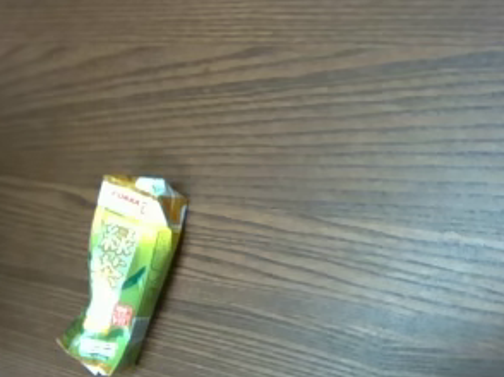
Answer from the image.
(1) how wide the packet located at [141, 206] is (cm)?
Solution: 5.1
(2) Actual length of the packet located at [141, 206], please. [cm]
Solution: 14.0
